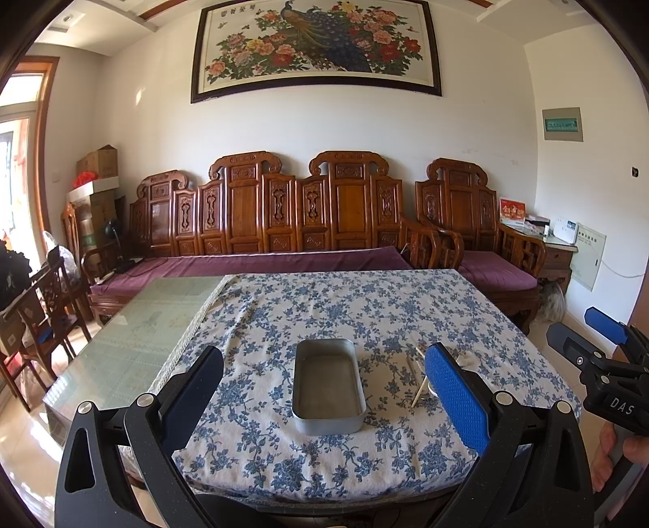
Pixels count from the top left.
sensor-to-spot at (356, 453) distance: 1 ft
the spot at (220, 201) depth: 5 ft
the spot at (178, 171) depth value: 5 ft
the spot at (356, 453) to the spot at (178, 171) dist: 6 ft
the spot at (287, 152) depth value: 5 ft
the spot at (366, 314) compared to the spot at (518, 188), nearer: The spot at (366, 314)
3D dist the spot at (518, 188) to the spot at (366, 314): 6 ft
